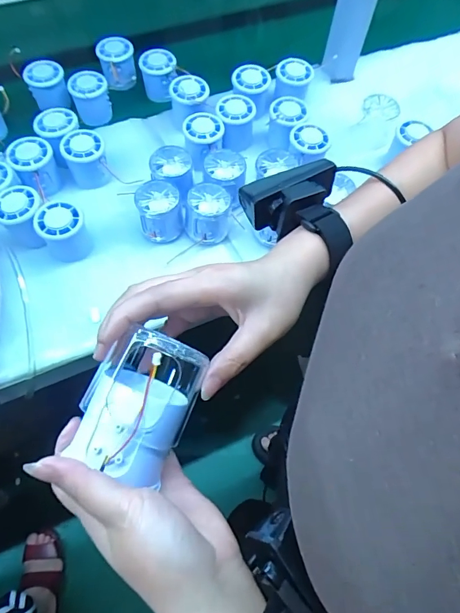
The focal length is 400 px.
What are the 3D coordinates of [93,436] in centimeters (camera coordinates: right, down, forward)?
(-7.0, 6.7, 20.7)

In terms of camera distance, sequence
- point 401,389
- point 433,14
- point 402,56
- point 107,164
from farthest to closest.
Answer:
point 433,14 > point 402,56 > point 107,164 > point 401,389

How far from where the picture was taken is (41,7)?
30.76 inches

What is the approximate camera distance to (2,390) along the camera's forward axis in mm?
452

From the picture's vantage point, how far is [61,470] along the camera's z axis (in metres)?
0.189

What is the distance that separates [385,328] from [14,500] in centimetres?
122.6

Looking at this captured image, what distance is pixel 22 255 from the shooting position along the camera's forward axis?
504mm

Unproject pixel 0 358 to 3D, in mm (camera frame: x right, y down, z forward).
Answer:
(-264, 60, 465)

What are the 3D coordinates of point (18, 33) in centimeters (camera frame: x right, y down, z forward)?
(-43.9, -56.8, 83.8)

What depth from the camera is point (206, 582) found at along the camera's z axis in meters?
0.182

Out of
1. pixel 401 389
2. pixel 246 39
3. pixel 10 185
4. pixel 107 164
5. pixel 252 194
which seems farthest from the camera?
pixel 246 39

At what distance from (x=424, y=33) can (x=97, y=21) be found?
77.5 cm

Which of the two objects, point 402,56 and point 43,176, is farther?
point 402,56

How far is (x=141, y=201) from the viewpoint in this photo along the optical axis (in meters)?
0.485

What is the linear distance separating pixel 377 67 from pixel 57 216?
592 mm

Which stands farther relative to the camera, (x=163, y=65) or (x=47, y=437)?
(x=47, y=437)

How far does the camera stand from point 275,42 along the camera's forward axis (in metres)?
0.831

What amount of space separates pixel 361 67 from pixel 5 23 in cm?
69.5

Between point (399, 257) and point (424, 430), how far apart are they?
8.1 centimetres

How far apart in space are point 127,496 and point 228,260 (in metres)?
0.380

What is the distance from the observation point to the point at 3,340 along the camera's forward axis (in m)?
0.474

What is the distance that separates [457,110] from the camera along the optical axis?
0.741 metres

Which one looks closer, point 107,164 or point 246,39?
point 107,164
